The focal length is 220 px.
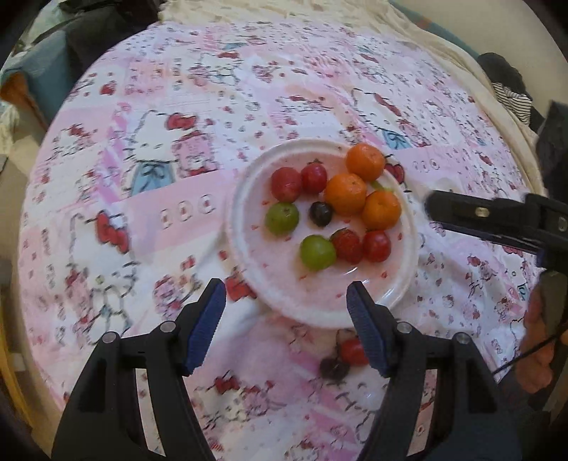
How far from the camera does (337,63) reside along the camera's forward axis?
335 millimetres

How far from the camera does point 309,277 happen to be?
0.650 ft

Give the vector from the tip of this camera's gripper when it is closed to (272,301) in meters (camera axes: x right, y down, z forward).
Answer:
(-0.010, 0.021, 0.029)

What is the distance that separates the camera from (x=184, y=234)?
0.18m

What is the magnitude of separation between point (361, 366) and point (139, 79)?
48.0cm

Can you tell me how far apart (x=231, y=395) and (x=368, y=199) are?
8.91 inches

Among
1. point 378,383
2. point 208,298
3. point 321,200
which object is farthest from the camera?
point 321,200

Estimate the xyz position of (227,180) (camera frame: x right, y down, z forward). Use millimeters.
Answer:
(-56, -45, 203)

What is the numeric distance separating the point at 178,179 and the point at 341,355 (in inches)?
8.86

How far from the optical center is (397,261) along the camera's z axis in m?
0.21

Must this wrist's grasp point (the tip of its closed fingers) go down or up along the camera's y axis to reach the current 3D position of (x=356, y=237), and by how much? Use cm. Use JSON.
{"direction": "up", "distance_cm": 2.5}

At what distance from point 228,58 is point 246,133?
21.8cm

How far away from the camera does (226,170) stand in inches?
8.15

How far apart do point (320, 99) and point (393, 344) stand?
1.067ft

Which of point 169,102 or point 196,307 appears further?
point 169,102

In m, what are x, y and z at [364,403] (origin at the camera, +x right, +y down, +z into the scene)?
(0.071, 0.158, 0.140)

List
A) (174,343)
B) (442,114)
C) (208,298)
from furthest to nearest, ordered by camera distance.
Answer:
(442,114) → (208,298) → (174,343)

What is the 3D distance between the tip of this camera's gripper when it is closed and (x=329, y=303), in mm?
73

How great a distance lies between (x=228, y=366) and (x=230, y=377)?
0.037 ft

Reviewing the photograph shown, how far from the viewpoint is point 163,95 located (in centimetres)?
23.6

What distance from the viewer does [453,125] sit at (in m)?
0.33

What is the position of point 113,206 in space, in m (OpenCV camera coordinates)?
(-0.170, -0.021, 0.167)

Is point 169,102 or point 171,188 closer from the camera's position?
point 171,188

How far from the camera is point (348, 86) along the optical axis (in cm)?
31.0

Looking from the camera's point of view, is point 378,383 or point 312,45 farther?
point 312,45

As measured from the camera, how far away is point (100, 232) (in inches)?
6.11

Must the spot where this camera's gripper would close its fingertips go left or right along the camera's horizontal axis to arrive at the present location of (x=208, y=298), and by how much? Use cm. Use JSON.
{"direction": "left", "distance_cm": 3.4}
